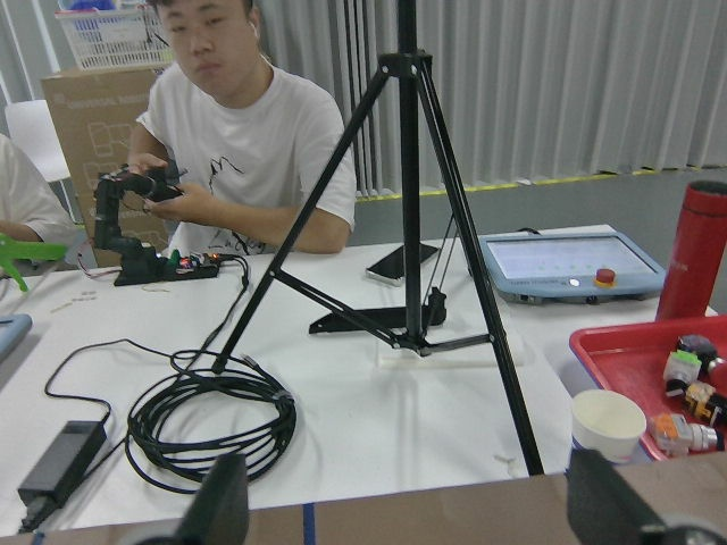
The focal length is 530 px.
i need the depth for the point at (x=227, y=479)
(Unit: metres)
Its depth is about 0.128 m.

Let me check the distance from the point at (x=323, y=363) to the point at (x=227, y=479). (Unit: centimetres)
Somewhere around 66.1 cm.

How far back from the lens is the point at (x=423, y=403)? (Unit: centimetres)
The point at (x=423, y=403) sits about 69.7 cm away.

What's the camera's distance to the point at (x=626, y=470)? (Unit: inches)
Around 19.2 in.

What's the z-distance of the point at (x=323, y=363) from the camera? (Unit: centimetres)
About 78.3 cm.

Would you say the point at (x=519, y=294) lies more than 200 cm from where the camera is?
No

